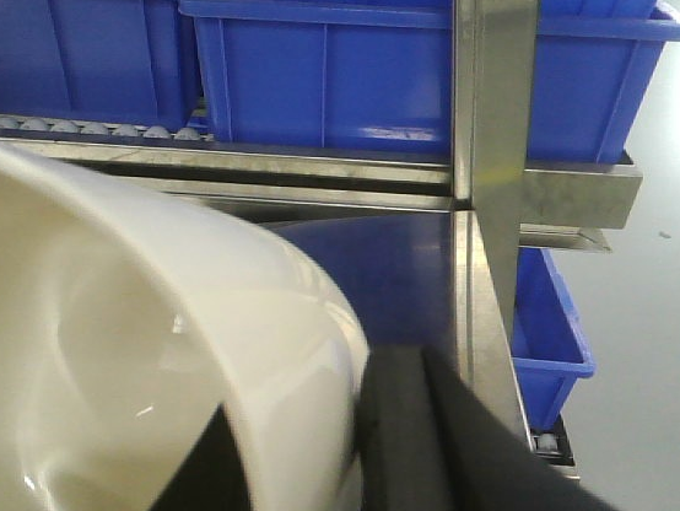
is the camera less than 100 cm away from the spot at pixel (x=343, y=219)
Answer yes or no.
Yes
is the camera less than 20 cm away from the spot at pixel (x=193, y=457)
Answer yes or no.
Yes
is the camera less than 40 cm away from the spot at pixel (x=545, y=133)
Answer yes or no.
No
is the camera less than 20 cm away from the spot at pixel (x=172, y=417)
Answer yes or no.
Yes
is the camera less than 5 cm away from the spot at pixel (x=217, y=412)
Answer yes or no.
No
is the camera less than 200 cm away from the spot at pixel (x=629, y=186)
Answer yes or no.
Yes
